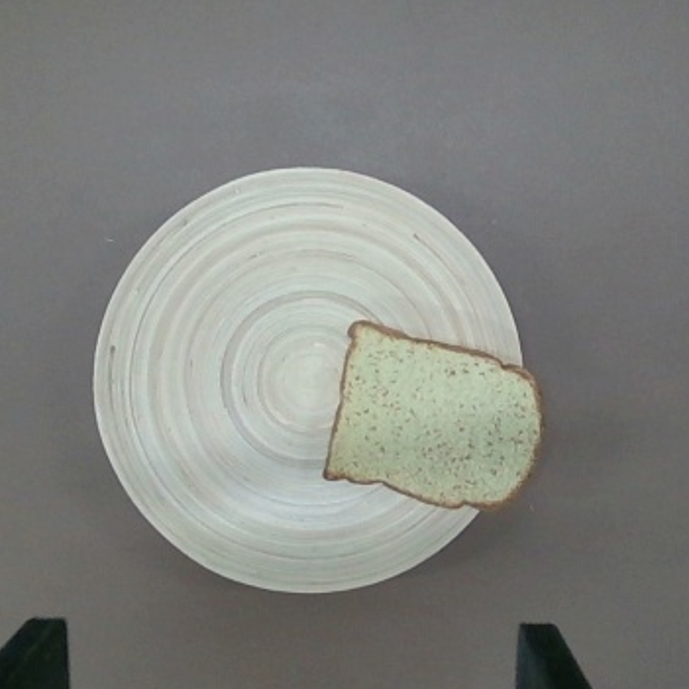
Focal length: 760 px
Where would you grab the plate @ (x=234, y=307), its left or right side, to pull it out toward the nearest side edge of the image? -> Left
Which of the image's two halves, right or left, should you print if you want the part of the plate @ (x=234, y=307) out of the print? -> Right
